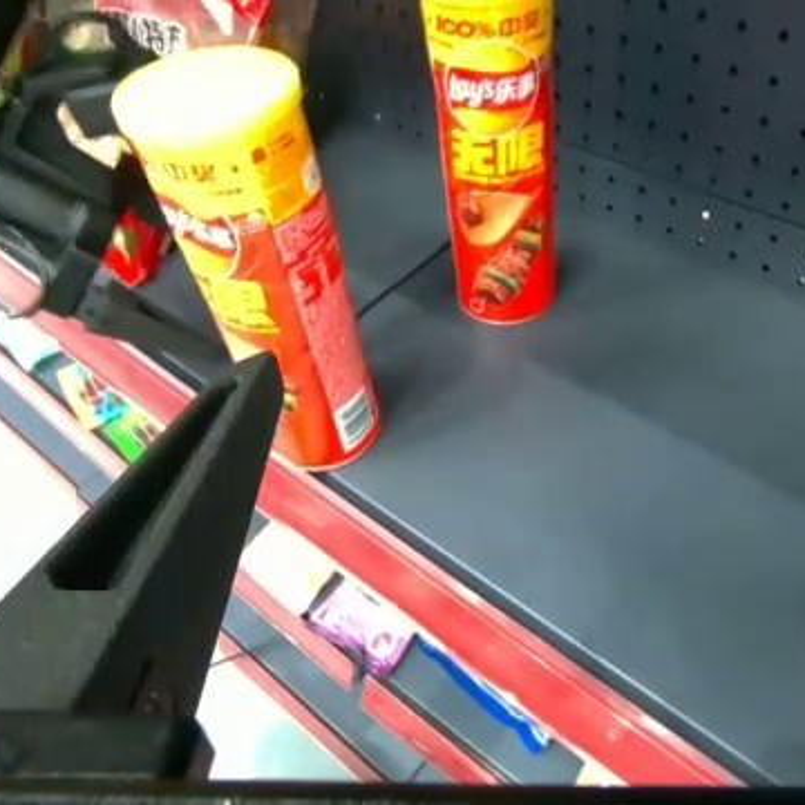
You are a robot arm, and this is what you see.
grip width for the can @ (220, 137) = 6 cm.
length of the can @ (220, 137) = 21 cm.
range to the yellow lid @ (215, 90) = 27 cm.
